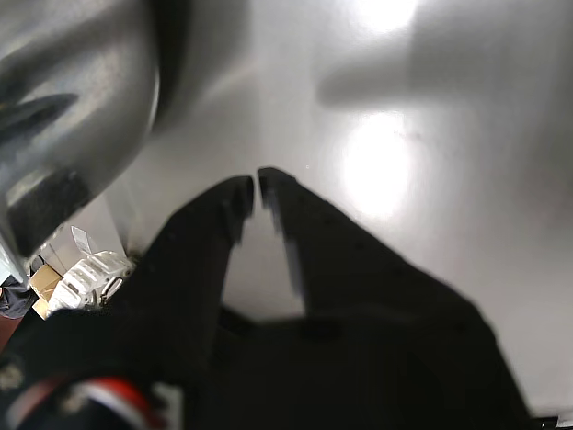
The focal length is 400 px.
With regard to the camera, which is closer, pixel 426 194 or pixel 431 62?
pixel 431 62

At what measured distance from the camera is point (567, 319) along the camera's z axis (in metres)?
0.13

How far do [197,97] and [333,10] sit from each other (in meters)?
0.08

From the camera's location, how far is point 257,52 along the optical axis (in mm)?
130

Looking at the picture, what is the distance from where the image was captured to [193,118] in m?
0.17

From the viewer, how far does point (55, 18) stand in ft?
0.29

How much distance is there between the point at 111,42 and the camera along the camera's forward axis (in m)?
0.11

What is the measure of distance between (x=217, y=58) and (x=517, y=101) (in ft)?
0.35

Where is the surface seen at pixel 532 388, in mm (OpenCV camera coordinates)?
(142, 99, 170)

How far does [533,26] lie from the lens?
7.3 cm

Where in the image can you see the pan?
(73, 103)

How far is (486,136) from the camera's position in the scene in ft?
0.35

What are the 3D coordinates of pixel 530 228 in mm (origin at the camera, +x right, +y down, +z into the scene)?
(85, 5, 116)

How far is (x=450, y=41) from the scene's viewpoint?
92mm

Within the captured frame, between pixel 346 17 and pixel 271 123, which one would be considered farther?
pixel 271 123

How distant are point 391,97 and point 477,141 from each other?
0.03 metres
